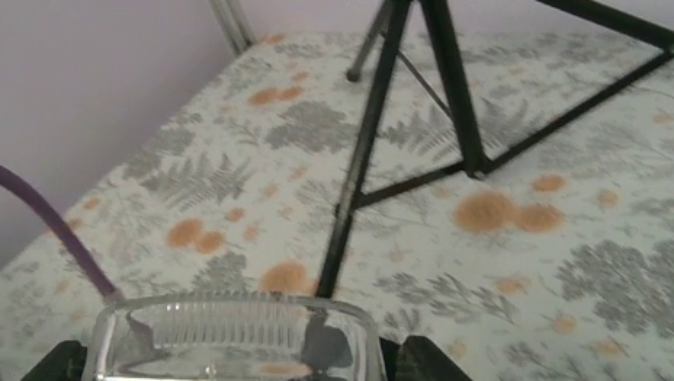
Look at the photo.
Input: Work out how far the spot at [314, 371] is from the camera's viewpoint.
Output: 3 inches
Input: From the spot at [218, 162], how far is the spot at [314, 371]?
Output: 25 inches
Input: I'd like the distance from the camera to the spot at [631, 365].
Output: 16 inches
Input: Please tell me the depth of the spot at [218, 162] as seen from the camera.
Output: 28 inches
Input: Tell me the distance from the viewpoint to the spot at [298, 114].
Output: 29 inches
